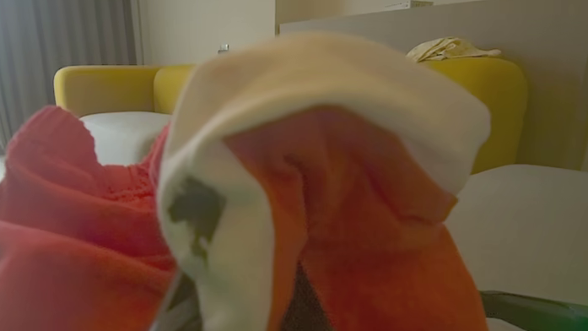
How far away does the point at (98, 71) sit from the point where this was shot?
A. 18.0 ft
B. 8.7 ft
B
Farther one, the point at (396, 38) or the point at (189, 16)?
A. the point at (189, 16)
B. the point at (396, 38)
A
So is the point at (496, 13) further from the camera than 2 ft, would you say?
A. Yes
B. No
A
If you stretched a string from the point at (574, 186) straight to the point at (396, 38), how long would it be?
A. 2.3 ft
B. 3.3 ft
B
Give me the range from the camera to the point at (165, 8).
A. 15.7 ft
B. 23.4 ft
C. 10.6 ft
C
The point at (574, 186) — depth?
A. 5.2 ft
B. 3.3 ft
B
